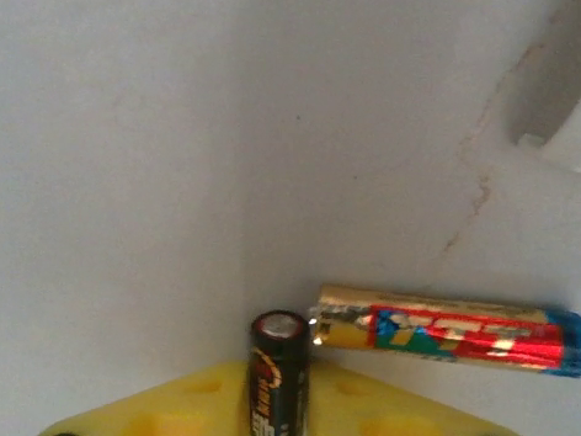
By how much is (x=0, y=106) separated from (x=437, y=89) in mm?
70

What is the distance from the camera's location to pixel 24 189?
83 mm

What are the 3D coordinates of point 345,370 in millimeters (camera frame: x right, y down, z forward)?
(10, 27, 86)

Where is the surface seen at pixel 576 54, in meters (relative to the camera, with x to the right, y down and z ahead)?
(0.039, -0.022, 0.066)

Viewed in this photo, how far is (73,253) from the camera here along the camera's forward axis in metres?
0.087

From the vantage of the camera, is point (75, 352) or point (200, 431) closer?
point (200, 431)

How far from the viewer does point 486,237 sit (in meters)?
0.078

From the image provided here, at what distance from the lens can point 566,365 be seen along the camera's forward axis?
7.5 centimetres

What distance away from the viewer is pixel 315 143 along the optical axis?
7.5 centimetres

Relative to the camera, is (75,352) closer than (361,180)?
No

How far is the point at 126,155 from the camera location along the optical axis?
7.9 centimetres

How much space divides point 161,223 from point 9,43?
0.037 m

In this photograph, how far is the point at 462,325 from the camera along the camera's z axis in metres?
0.077

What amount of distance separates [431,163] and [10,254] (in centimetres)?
7.7

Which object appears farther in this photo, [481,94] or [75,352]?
[75,352]

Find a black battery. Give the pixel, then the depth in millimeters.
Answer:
(278,347), 79 millimeters

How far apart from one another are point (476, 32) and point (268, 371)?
0.198 ft

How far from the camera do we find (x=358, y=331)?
79mm
